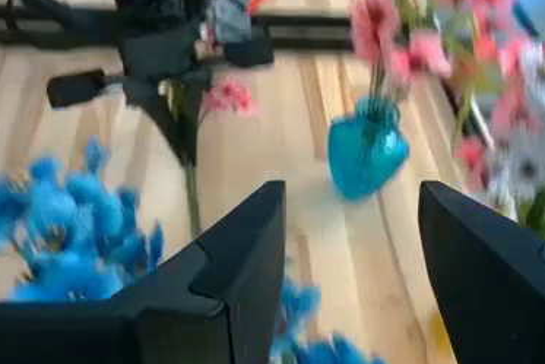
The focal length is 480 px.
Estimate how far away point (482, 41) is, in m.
0.24
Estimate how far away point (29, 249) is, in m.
0.17
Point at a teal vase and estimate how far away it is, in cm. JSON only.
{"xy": [368, 145], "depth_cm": 49.0}
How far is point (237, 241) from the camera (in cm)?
7.4
